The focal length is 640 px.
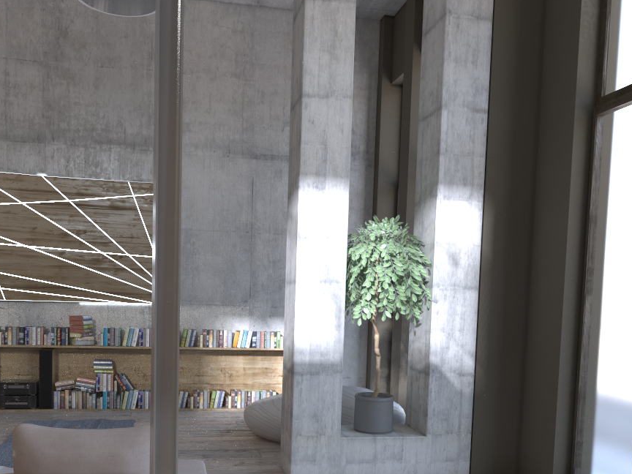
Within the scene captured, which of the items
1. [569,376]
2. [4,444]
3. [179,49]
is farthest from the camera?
[4,444]

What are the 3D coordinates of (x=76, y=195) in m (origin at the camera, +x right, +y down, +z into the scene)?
(-2.94, -0.50, 7.96)

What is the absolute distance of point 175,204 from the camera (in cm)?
158

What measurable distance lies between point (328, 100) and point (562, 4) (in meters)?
1.98

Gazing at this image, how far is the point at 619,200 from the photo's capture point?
15.8 feet

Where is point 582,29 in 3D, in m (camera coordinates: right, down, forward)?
(1.99, -1.52, 5.16)

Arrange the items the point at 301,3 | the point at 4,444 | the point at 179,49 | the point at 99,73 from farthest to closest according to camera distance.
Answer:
the point at 99,73, the point at 4,444, the point at 301,3, the point at 179,49

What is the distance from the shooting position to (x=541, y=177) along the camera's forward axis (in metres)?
5.45

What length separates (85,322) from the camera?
7586mm

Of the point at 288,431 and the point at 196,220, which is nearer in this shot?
the point at 288,431

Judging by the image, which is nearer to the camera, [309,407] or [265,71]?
[309,407]

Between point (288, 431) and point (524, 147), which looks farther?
point (524, 147)

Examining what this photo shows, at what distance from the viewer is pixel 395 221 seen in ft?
17.9

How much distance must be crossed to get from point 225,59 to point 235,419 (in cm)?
452

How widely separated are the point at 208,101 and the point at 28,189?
246 cm

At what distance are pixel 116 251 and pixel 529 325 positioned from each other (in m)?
5.04

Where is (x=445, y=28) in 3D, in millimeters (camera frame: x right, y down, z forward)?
(1030, -1632, 5475)

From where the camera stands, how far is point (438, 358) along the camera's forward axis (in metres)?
5.27

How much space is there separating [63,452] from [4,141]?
6474mm

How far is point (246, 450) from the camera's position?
5.92 meters

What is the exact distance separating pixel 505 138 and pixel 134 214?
4635 millimetres

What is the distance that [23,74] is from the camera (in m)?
7.98

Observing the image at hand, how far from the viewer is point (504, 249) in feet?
17.9
